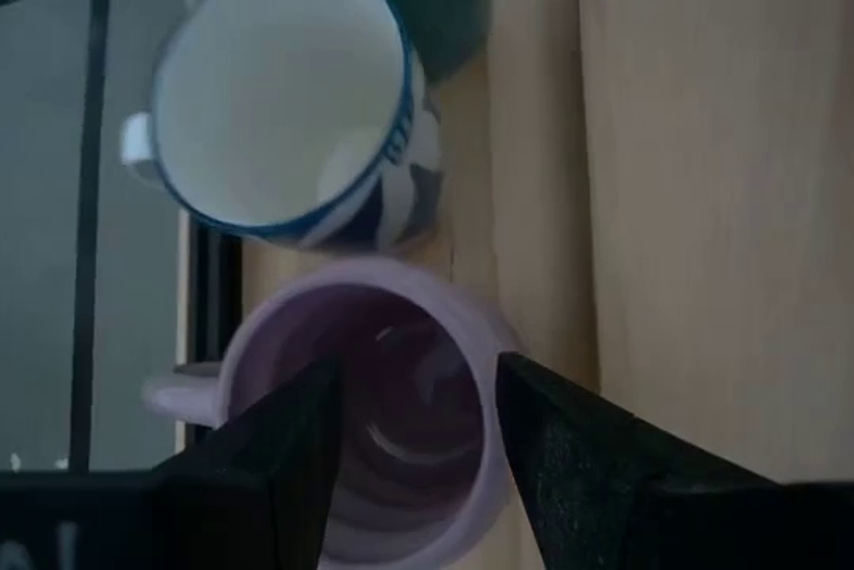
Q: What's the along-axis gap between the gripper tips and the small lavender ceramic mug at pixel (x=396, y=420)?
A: Along the gripper's pointing direction, the small lavender ceramic mug at pixel (x=396, y=420) lies ahead of the fingertips by 45 mm.
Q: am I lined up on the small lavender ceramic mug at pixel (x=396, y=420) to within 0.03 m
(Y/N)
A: N
